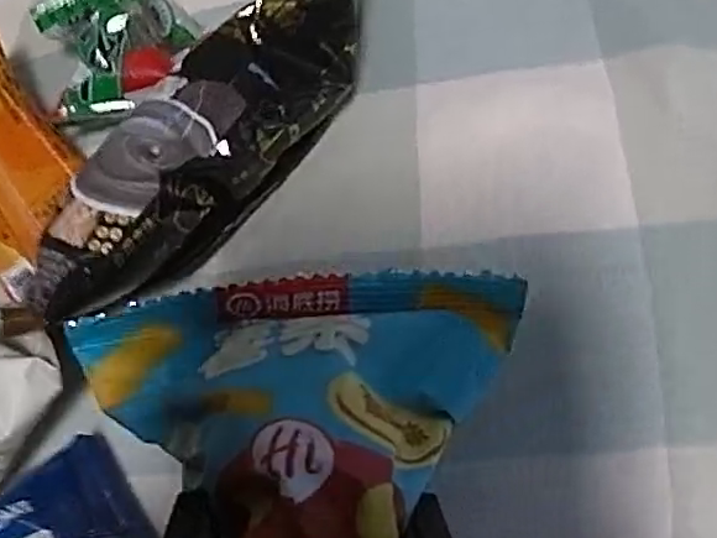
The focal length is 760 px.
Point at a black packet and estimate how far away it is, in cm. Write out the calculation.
Position in the image: (200, 155)
Edges: (162, 95), (267, 195)
Apparent size = sqrt((267 - 162)^2 + (195 - 95)^2) = 145 px
Real size ≈ 3.8 cm
Distance from the camera = focal length * real size / apparent size = 760 * 3.8 / 145 = 19.9 cm
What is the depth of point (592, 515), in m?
0.152
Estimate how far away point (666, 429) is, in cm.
15.3
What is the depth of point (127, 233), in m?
0.171
